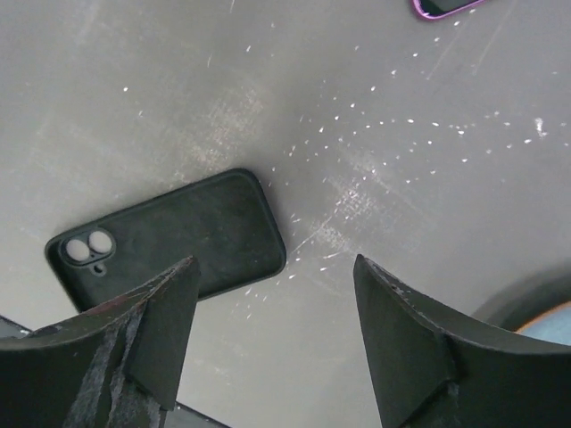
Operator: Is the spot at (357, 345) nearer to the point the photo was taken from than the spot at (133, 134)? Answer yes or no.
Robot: No.
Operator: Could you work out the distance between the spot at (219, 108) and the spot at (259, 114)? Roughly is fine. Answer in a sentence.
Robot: The 3D distance between the spot at (219, 108) and the spot at (259, 114) comes to 25 mm.
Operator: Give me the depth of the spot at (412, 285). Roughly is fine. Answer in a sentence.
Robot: The distance from the camera to the spot at (412, 285) is 247 mm.
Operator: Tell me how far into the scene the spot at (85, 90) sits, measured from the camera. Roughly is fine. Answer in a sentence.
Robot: Seen from the camera, the spot at (85, 90) lies at a depth of 209 mm.
